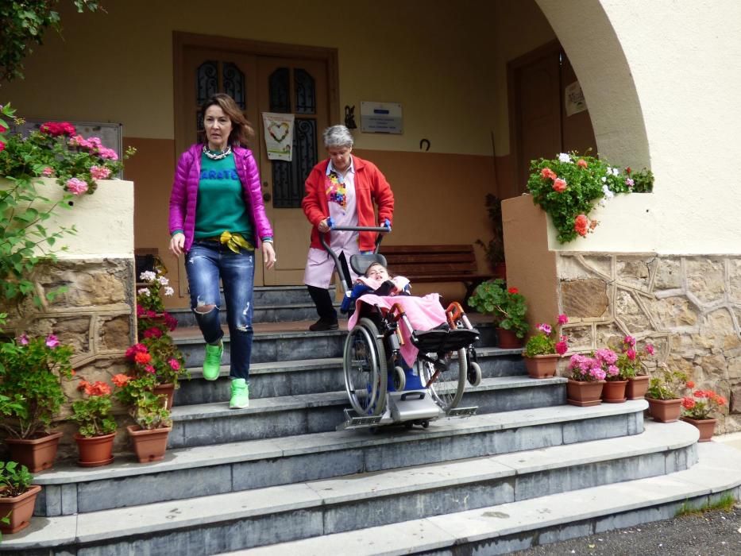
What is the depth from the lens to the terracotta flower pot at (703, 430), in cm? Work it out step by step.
Opposite edges: (682, 420), (717, 420)
Physical size across the line of sight ≈ 25.5 cm
Size in pixels = 717 - 682 = 35 px
Focal length ≈ 650 px
Depth = focal length * physical size / size in pixels = 650 * 25.5 / 35 = 473.6 cm
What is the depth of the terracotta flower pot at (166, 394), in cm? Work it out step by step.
Opposite edges: (168, 383), (168, 409)
Physical size across the line of sight ≈ 14.1 cm
Size in pixels = 409 - 383 = 26 px
Depth = focal length * physical size / size in pixels = 650 * 14.1 / 26 = 352.5 cm
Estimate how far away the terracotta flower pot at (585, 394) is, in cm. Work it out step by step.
Opposite edges: (566, 392), (602, 392)
Physical size across the line of sight ≈ 24.0 cm
Size in pixels = 602 - 566 = 36 px
Depth = focal length * physical size / size in pixels = 650 * 24.0 / 36 = 433.3 cm
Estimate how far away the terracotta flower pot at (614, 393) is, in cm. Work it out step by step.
Opposite edges: (602, 391), (626, 391)
Physical size across the line of sight ≈ 16.5 cm
Size in pixels = 626 - 602 = 24 px
Depth = focal length * physical size / size in pixels = 650 * 16.5 / 24 = 446.9 cm
